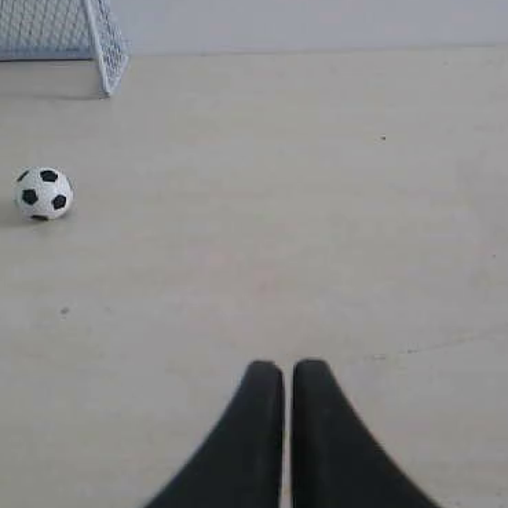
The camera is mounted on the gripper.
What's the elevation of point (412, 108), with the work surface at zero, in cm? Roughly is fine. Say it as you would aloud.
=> zero centimetres
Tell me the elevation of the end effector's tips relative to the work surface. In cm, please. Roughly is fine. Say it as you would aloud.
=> seventeen centimetres
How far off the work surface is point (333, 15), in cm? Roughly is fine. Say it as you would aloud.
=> four centimetres
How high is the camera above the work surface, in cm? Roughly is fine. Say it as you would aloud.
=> twenty-six centimetres
